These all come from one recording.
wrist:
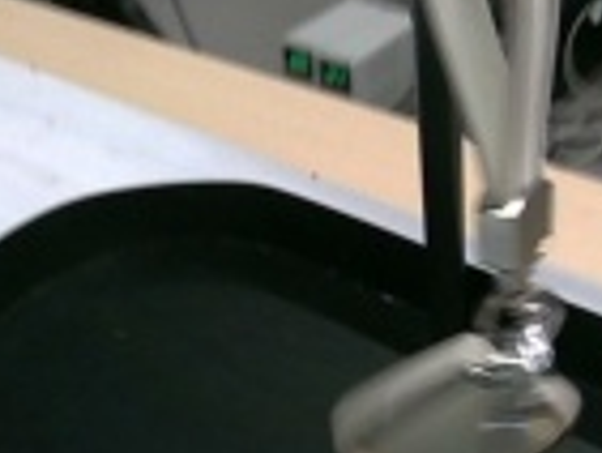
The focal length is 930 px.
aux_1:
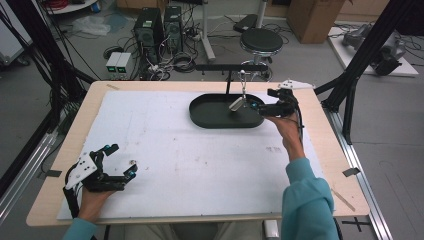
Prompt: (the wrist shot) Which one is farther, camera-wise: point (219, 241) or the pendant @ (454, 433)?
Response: Point (219, 241).

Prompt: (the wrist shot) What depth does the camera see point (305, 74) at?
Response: 1.653 meters.

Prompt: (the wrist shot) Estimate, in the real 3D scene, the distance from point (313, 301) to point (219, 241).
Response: 0.048 meters.

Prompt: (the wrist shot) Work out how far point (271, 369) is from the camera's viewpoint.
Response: 0.312 meters.

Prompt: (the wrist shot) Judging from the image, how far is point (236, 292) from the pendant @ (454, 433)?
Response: 0.132 meters.

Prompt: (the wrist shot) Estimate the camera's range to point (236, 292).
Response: 0.345 meters.

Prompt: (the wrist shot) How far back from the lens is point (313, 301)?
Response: 0.335 meters.

